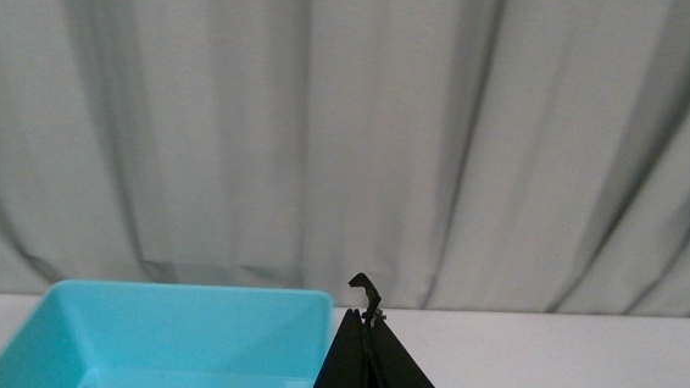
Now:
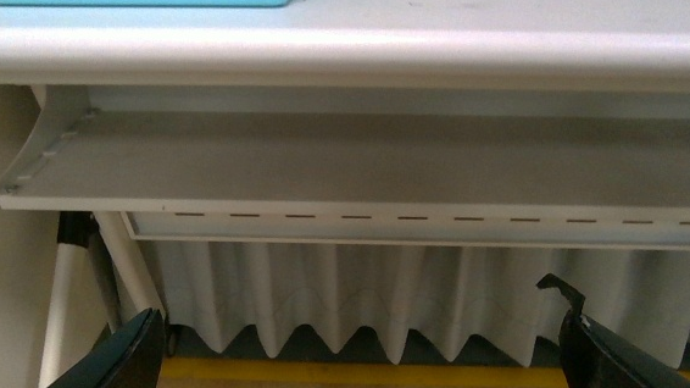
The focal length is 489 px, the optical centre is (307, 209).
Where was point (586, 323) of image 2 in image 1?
on the gripper
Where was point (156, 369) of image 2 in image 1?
on the gripper
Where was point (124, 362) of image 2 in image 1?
on the gripper
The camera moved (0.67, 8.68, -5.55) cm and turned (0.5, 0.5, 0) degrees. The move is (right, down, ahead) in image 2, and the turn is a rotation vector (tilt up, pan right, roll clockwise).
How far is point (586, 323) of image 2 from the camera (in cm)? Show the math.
Same point in image 1: it moves with the camera, so can't triangulate
Depth ≈ 9.1 cm
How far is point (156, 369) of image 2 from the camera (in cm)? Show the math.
Same point in image 1: it moves with the camera, so can't triangulate
Depth ≈ 9.6 cm
